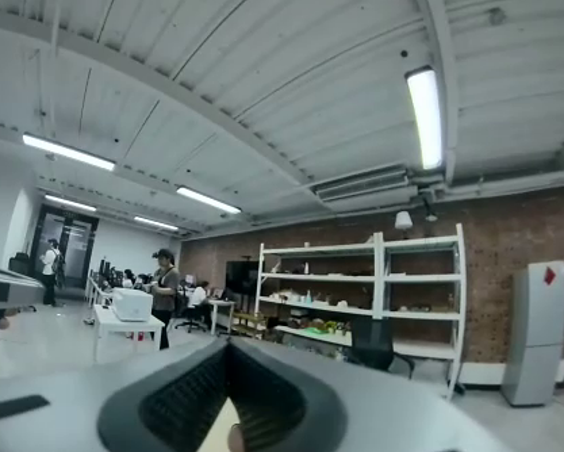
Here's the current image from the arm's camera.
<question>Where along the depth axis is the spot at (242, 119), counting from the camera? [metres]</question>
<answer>1.92 m</answer>
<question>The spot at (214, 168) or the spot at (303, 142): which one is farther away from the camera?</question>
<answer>the spot at (214, 168)</answer>
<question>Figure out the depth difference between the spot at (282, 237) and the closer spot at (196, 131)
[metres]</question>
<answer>2.11 m</answer>
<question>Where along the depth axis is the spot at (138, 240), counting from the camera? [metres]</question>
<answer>4.41 m</answer>
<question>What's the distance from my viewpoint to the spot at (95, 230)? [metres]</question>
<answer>3.78 m</answer>
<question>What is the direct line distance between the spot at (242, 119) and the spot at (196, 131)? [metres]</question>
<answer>0.56 m</answer>
